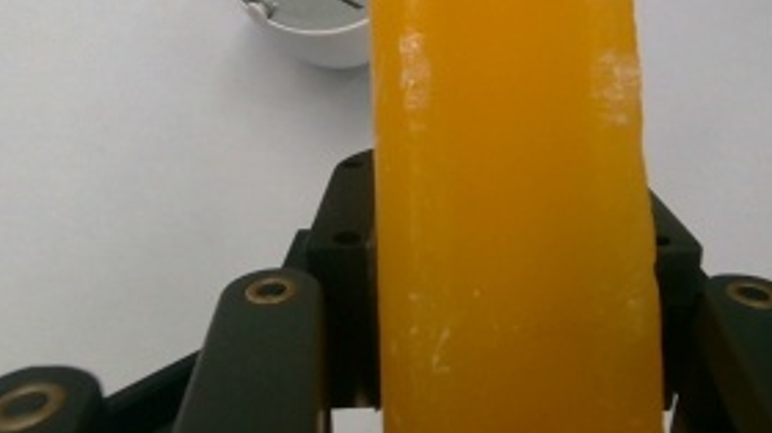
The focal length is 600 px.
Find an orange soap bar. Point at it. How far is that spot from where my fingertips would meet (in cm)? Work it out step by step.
Where the fingertips would meet: at (465, 189), depth ≈ 10.8 cm
Orange soap bar: at (516, 290), depth ≈ 7.3 cm
Ahead = object depth − fingertip depth = 7.3 − 10.8 = -3.5 cm
Right of the fingertips ≈ 0.5 cm
Down from the fingertips ≈ 1.4 cm
Total distance = √(ahead² + right² + down²) = √((-3.5)² + 0.5² + 1.4²) = 3.8 cm
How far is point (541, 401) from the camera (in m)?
0.072
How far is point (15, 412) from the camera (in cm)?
5.8
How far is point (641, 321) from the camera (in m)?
0.075
